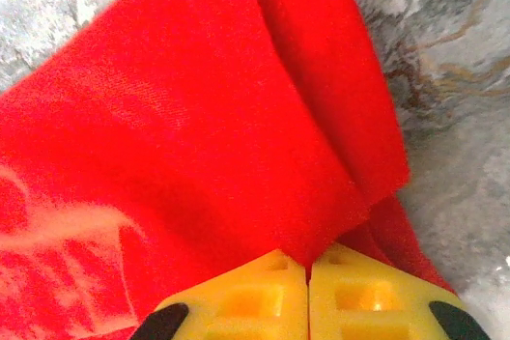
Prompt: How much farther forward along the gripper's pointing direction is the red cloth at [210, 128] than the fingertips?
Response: Around 0.019m

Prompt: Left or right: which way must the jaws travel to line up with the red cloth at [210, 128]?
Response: Left

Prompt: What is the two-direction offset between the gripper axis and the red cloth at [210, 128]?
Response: 0.026m left, then 0.027m up

